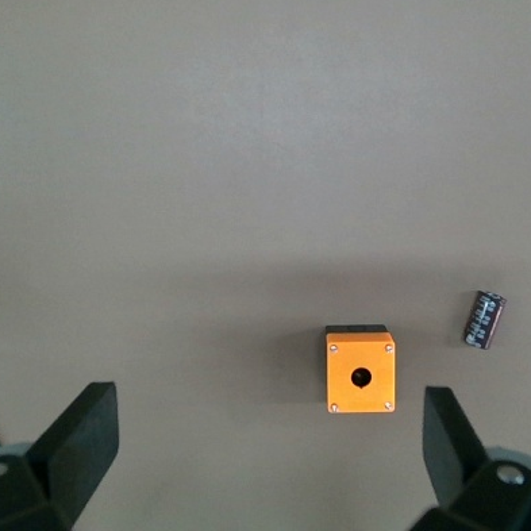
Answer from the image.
Laterally, the orange box at (x=361, y=369) lies away from the gripper tips by 70 mm to the right.
Projected onto the approach axis, the distance from the fingertips to the orange box at (x=361, y=369) comes to 386 mm.
